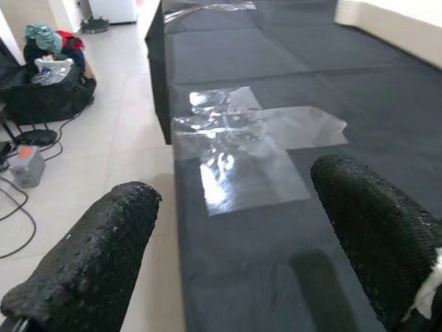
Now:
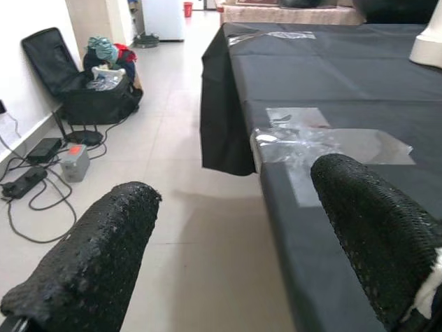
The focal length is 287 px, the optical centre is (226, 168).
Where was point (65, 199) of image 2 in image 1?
[21, 208]
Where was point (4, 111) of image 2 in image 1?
out of view
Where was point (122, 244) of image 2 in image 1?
on the gripper
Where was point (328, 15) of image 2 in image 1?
out of view
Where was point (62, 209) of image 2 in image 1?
[19, 218]
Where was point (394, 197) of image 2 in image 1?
on the gripper
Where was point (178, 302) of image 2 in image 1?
[153, 298]
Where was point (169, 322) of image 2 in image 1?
[145, 319]
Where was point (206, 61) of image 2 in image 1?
[150, 42]
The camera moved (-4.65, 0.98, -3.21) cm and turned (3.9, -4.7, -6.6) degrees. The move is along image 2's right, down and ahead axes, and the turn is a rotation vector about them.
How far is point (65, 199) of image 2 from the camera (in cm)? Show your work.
Same point in image 1: (21, 208)
Lens distortion: small
With the camera's turn undone = (21, 208) rotated by (-3.9, 4.7, 6.6) degrees = (49, 204)
Parallax in x = 49 - 65 = -16 px
Pixels from centre = 49 - 226 = -177 px
Depth = (focal length · move right - pixels from centre · move ahead) / parallax = (287 · (-4.65) - (-177) · (-3.21)) / (-16) = (-1334.55 - 568.17) / (-16) = -1902.72 / (-16) = 118.9 cm
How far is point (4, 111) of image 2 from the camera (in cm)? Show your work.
Same point in image 1: out of view, so can't triangulate
Depth ≈ 128.7 cm
